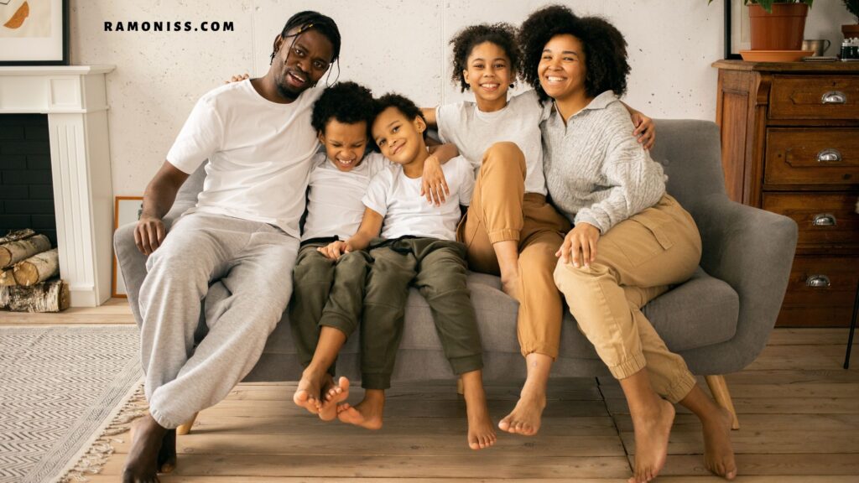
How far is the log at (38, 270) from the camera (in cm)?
331.4
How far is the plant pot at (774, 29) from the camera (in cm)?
303.3
